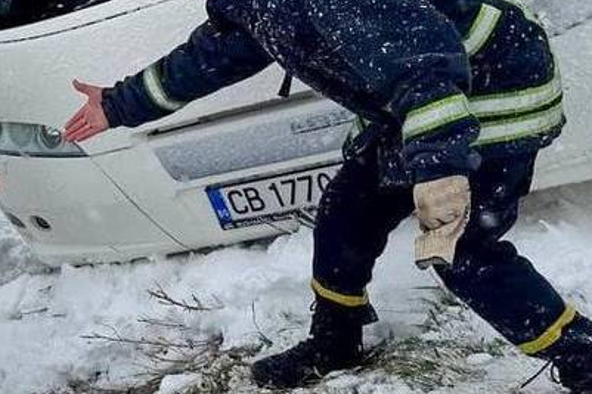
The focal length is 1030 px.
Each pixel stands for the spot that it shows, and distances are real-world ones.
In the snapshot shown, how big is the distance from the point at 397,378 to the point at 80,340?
1401 mm

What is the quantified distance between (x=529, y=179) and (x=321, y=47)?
70cm

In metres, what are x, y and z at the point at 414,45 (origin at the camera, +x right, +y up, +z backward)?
(0.26, 0.33, -2.29)

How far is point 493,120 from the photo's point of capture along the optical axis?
8.53 feet

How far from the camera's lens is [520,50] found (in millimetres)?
2596

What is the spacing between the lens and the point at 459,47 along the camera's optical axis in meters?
2.32

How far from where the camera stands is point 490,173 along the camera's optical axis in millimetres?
2653

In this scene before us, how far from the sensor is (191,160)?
3.59m

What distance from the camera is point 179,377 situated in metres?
3.22

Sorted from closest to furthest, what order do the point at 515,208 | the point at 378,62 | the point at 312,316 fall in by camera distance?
1. the point at 378,62
2. the point at 515,208
3. the point at 312,316

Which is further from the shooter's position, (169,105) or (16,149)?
(16,149)

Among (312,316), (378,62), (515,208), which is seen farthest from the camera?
(312,316)

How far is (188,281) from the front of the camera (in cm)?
392

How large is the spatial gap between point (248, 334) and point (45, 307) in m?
1.10

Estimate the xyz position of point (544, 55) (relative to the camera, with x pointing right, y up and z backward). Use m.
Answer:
(0.61, 0.35, -2.64)

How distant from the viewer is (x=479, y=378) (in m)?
3.00

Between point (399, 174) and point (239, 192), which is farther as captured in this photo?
point (239, 192)

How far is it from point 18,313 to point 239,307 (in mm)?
1084

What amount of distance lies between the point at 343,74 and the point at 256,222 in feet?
4.54

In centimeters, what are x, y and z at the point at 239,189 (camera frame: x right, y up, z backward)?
(-20, 3, -365)

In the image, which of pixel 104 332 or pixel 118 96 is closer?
pixel 118 96

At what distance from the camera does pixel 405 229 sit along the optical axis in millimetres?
3842

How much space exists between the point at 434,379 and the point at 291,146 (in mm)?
929
